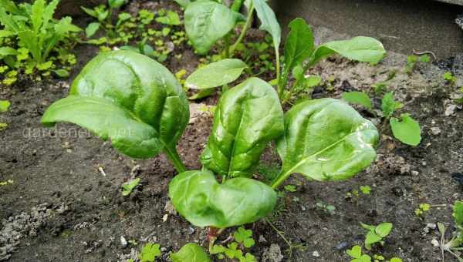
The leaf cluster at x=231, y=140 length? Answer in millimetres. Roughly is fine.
208 millimeters.
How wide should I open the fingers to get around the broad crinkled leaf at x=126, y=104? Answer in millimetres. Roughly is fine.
79 millimeters.
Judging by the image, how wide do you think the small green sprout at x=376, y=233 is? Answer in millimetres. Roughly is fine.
21 millimeters.
